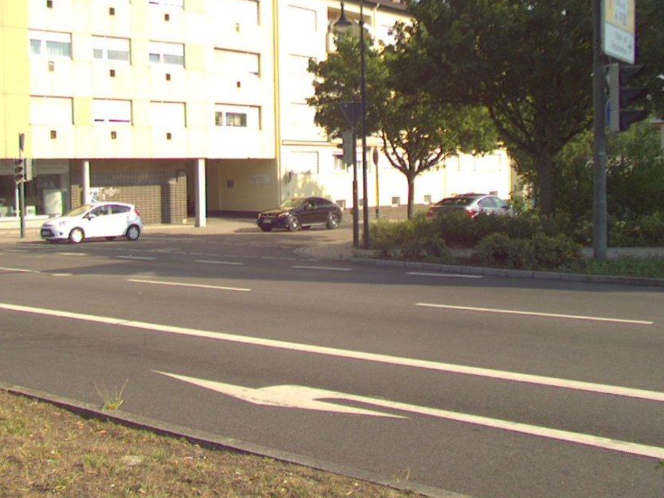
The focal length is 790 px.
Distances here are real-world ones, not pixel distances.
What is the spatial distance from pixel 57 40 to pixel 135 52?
380 centimetres

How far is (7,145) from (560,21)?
75.2 ft

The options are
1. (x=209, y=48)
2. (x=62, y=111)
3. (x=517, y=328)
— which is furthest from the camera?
(x=209, y=48)

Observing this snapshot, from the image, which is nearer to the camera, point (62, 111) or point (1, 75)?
point (1, 75)

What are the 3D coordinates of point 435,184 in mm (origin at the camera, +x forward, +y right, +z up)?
(55240, 6994, 4333)

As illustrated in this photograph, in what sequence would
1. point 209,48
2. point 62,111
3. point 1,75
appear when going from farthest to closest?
1. point 209,48
2. point 62,111
3. point 1,75

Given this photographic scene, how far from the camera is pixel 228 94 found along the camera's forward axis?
39.8 meters

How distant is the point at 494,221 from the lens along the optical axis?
64.9 ft

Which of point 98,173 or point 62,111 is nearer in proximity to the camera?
point 62,111

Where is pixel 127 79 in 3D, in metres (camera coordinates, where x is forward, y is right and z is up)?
(34.85, -9.41, 7.55)

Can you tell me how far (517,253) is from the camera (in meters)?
14.9

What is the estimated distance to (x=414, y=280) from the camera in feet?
46.3

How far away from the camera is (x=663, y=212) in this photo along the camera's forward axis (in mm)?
18323

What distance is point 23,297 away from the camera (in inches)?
475

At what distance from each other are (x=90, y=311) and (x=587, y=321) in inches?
245

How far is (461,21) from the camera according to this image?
1811 cm

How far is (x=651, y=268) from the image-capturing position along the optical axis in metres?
13.5

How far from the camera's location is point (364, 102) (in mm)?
25856

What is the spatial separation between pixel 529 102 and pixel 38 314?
13119 mm

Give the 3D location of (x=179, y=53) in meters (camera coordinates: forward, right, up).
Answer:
(36.80, -7.36, 9.15)

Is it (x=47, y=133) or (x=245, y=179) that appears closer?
(x=47, y=133)

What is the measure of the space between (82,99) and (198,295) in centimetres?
2395

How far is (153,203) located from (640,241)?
26.0m
